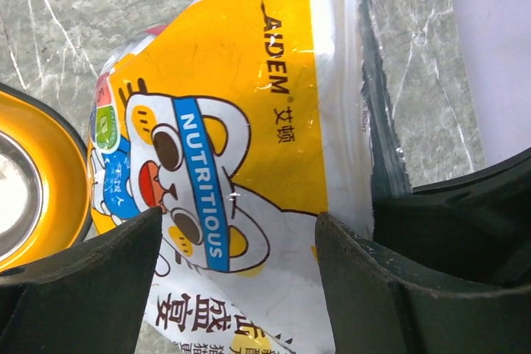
[request] For alignment with the yellow double bowl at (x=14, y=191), what lateral step should the arm take?
[a] 237 millimetres right
[b] 237 millimetres left
[reply] [b] 237 millimetres left
[request] Is the gripper going to be short of the yellow double bowl even after moving 50 millimetres in the direction it points?
[a] No
[b] Yes
[reply] [b] Yes
